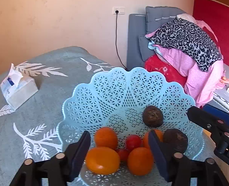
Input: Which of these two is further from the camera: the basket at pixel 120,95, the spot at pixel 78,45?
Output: The spot at pixel 78,45 lies farther out.
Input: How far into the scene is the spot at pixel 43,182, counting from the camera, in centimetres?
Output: Its depth is about 11.6 centimeters.
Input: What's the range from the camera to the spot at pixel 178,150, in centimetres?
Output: 12.5 centimeters from the camera.
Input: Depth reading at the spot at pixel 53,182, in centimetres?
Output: About 4.4 centimeters from the camera.
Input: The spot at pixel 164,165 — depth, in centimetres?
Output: The spot at pixel 164,165 sits about 6.4 centimeters away.
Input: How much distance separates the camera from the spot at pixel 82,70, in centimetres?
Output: Roughly 34.2 centimeters from the viewpoint.
